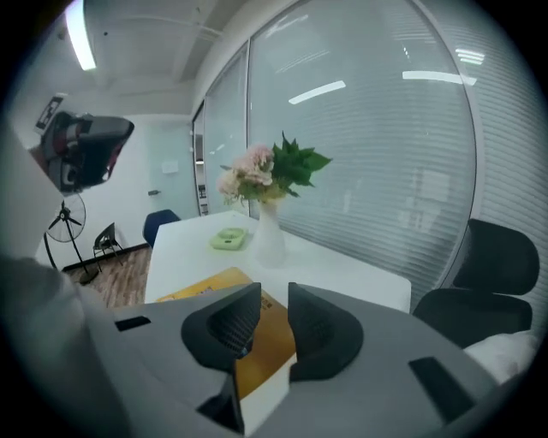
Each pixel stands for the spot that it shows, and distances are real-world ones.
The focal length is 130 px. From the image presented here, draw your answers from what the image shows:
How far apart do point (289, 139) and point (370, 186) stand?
0.410m

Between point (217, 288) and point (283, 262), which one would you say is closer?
point (217, 288)

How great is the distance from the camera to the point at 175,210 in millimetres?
1999

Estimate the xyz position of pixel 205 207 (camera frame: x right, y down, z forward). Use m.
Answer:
(-1.352, -0.210, 2.370)

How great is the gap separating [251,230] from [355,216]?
0.492 meters

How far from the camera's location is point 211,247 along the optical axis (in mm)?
500

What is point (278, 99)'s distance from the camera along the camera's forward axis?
1.755ft

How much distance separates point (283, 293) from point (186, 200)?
2.496 meters

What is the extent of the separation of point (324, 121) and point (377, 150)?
0.768 feet

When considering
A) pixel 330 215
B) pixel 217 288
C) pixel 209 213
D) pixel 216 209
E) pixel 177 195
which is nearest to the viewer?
pixel 217 288

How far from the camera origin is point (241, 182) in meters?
0.243

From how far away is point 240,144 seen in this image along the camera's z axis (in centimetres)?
84.7

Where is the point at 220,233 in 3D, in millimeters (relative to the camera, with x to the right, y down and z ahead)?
(-238, 70, 543)

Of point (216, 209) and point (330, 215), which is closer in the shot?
point (330, 215)

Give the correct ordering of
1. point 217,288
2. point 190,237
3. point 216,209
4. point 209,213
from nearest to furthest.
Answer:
point 217,288
point 190,237
point 216,209
point 209,213

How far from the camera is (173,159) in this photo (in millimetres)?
1787

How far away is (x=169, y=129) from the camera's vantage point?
159.1 cm

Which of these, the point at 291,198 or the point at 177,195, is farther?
the point at 177,195

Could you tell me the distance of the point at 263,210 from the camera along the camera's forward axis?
335mm

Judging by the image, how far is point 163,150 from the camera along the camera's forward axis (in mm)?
1630

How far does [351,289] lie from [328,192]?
1.156 ft

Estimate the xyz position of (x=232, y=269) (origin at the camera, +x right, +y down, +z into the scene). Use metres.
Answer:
(-0.129, 0.159, 0.370)

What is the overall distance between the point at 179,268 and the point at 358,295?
53.8 centimetres
